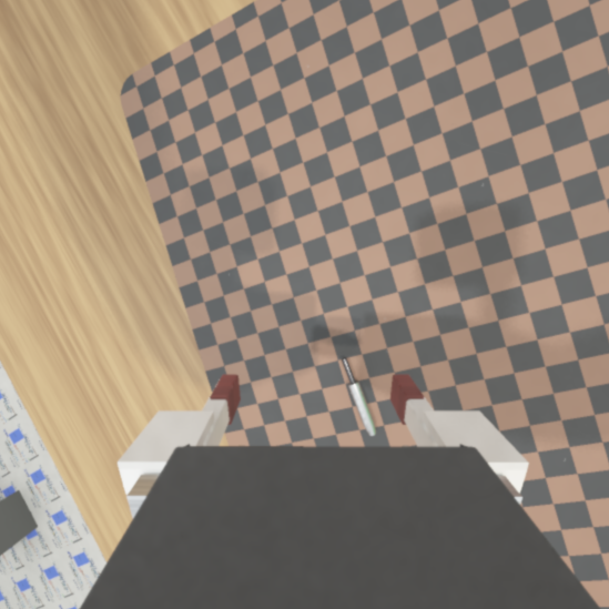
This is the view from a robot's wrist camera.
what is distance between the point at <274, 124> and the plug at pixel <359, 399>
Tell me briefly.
About 7.9 in, straight-line.
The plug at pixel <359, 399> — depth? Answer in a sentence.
It's about 6.8 in away.
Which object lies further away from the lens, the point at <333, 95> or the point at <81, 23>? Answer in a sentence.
It would be the point at <81, 23>.
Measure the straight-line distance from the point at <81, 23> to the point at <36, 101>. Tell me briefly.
Close to 2.9 in.
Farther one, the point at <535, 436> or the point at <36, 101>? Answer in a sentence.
It would be the point at <36, 101>.
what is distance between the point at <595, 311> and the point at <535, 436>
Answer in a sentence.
I get 3.3 in.
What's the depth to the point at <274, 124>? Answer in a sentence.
That's 6.9 in.
